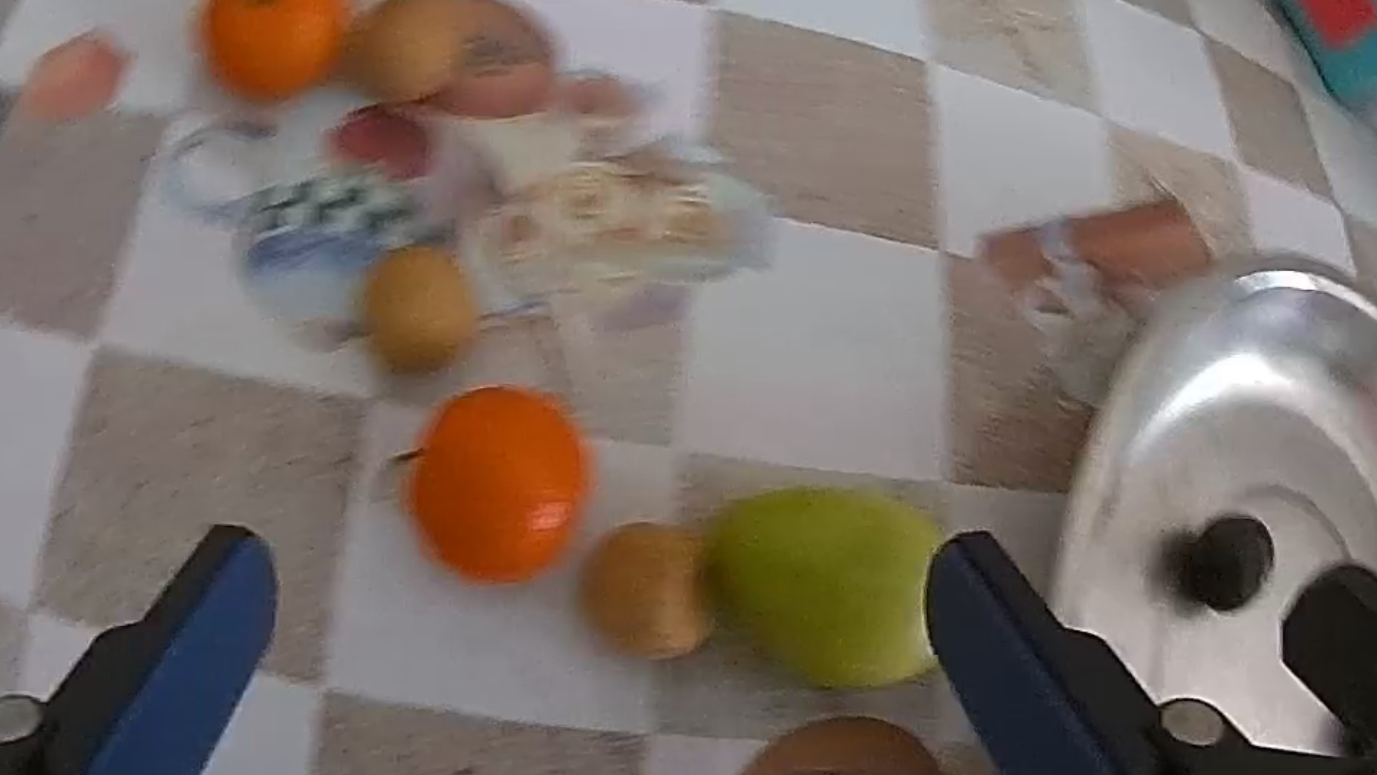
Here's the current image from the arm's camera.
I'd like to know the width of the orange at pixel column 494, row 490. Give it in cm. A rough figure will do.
Approximately 3 centimetres.

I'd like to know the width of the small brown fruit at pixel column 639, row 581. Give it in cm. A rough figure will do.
Approximately 2 centimetres.

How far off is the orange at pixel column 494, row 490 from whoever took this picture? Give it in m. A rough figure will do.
Approximately 0.15 metres.

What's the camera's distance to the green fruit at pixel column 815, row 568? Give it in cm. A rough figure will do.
Approximately 15 centimetres.

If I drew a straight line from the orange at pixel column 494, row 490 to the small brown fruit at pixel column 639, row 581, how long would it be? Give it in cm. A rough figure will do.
Approximately 3 centimetres.

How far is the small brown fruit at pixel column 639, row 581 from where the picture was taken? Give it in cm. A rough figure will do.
Approximately 16 centimetres.

